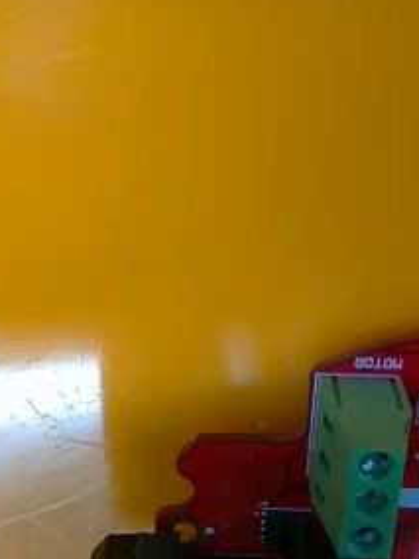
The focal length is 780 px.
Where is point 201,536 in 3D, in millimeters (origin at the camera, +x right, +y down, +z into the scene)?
(-1, 35, 111)

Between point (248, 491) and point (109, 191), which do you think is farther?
point (248, 491)

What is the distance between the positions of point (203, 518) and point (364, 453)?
3.1 centimetres

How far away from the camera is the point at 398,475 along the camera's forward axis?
0.089m

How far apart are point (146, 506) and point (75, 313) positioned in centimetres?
3.4

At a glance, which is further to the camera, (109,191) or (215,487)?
(215,487)

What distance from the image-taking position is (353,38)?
79mm

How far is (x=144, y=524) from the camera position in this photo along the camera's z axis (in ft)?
0.377

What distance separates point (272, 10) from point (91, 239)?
33 millimetres

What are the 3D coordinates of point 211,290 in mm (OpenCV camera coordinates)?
(0, 1, 95)

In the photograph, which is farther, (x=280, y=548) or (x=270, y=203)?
(x=280, y=548)

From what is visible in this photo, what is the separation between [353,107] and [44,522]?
0.072m

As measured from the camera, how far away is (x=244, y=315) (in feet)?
0.319

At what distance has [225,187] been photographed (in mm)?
88

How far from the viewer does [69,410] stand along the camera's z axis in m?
0.103

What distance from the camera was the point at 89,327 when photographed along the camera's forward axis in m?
0.097

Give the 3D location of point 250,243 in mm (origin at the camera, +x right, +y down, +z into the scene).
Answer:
(5, -4, 92)

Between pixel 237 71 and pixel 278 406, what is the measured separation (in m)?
0.046

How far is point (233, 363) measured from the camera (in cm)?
10.1

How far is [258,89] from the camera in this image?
0.082m

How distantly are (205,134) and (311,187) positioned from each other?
14 millimetres
